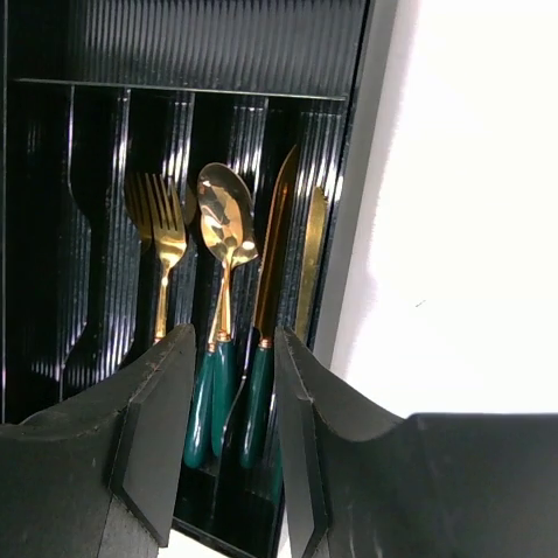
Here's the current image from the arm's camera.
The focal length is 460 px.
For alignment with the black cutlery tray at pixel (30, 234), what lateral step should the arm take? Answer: Left 14.5 cm.
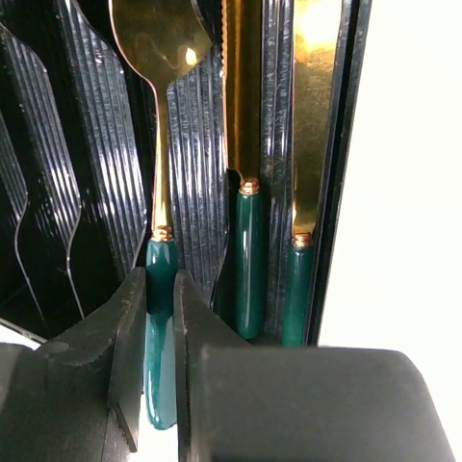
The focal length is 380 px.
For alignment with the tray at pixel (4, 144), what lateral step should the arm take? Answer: Left 9.5 cm.
